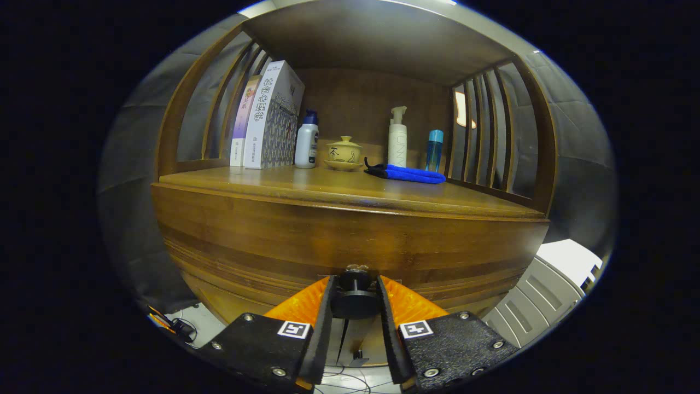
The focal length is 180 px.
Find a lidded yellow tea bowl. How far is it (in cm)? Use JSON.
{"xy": [343, 153], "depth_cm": 33.8}
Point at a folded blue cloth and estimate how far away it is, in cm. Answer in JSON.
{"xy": [410, 174], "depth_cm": 30.8}
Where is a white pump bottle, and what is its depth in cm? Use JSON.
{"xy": [397, 139], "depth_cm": 36.9}
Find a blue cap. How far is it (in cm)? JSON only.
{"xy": [311, 117], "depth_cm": 31.3}
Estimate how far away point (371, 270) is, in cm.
14.1
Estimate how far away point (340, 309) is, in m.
0.105
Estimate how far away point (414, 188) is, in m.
0.218
